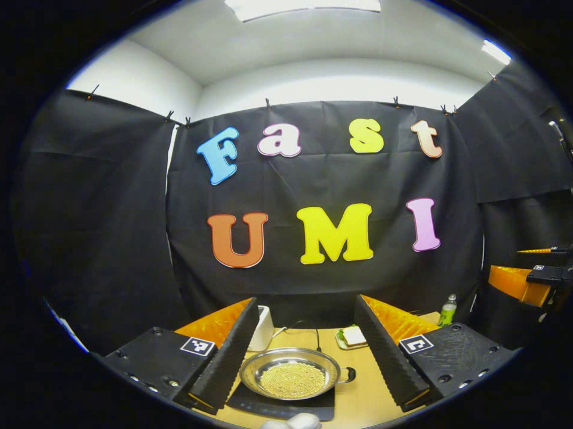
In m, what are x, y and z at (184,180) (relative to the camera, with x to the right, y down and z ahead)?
(-0.570, -0.215, 0.939)

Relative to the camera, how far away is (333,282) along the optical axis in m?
0.789

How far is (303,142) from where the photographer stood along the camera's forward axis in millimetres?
874

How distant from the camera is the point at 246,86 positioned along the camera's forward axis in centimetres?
117.1

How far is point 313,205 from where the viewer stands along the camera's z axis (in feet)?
2.755

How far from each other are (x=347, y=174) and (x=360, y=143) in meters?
0.210

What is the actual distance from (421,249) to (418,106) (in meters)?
0.977

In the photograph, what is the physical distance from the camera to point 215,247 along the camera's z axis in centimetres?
87.3

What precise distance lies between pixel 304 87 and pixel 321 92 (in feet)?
0.603

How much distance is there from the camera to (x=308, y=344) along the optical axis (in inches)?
23.08

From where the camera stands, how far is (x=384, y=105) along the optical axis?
0.835 meters

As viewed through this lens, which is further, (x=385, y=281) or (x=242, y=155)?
(x=242, y=155)

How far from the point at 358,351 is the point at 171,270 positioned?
94.8 centimetres

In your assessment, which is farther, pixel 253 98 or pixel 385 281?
pixel 253 98

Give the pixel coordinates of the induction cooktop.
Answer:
[282, 406]

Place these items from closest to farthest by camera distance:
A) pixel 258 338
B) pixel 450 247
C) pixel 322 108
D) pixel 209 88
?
pixel 258 338, pixel 450 247, pixel 322 108, pixel 209 88

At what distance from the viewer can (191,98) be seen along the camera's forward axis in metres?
1.182

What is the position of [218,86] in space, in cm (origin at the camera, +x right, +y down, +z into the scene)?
(-65.2, -128.5, 125.7)
